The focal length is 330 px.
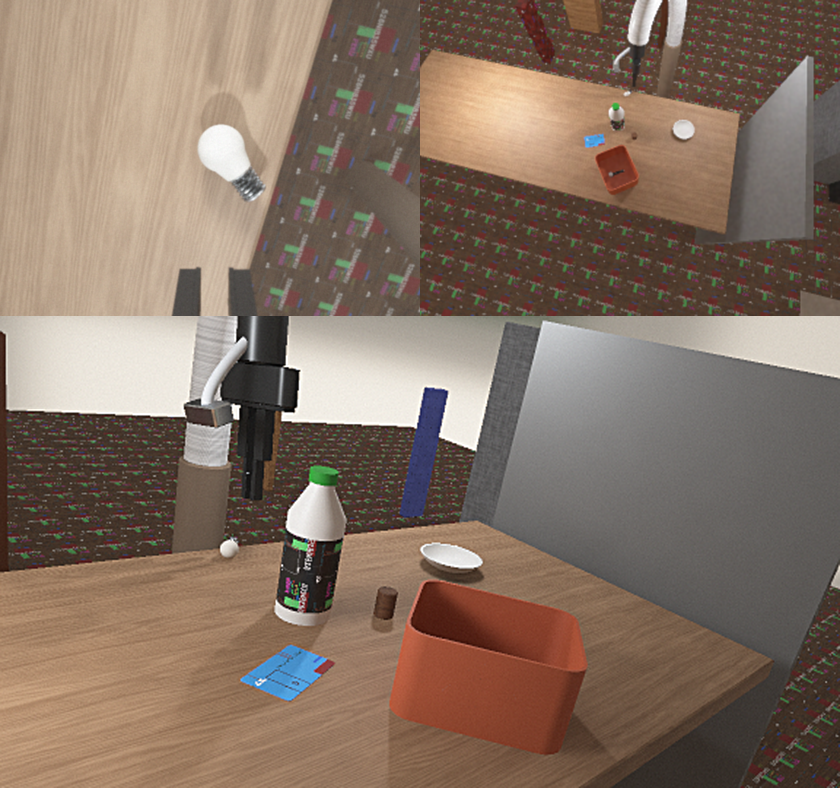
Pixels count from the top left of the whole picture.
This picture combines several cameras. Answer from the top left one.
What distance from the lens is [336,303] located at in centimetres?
105.4

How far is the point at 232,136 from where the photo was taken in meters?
0.155

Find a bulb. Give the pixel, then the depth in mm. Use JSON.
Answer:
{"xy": [230, 160], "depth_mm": 154}

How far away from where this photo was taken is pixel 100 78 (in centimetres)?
17.6

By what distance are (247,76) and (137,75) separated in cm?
5.7

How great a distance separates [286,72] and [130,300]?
0.536 feet

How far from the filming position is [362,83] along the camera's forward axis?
897 mm

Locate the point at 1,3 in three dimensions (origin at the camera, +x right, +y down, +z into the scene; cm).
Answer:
(-10.8, -8.0, 17.5)

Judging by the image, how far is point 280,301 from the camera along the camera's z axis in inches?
42.62

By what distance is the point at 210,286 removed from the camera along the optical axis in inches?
7.67

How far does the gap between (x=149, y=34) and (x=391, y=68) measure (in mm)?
894

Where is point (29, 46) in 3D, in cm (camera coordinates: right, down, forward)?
(-9.6, -5.9, 17.8)

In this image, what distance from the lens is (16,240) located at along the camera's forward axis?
0.208 meters

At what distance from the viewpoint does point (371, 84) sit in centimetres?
89.5
